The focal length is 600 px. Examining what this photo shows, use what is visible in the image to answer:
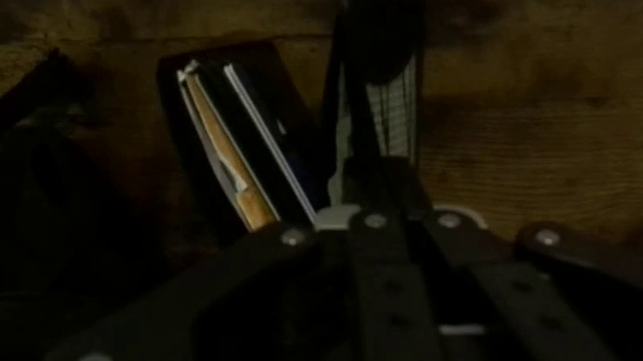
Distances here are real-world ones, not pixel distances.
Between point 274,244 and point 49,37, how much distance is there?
0.24 m

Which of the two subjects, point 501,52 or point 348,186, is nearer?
point 348,186

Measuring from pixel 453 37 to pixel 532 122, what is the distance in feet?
0.14

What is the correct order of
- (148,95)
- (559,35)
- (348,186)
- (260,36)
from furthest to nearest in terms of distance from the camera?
(148,95) > (260,36) > (559,35) > (348,186)

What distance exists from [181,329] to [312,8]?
0.18 m

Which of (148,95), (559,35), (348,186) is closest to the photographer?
(348,186)

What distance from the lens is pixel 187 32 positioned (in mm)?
272

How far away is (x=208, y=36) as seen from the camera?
26.9cm

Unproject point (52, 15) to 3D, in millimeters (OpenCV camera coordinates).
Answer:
(-140, -86, 296)

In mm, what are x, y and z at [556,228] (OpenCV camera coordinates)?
(49, 10, 130)

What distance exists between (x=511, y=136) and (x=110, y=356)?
7.42 inches

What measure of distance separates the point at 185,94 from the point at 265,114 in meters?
0.02

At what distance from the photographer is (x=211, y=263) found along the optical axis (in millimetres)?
112

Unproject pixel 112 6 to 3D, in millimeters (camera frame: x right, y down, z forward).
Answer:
(-103, -86, 282)

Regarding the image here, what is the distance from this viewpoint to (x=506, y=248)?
12.0 centimetres

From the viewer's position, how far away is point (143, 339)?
3.58 inches

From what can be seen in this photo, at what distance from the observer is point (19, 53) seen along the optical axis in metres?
0.31

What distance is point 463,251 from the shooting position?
0.12 metres

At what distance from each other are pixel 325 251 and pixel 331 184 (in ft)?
0.15

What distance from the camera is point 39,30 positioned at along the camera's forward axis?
0.989 feet

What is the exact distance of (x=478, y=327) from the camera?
4.09 inches

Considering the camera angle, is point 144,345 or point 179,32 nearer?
point 144,345
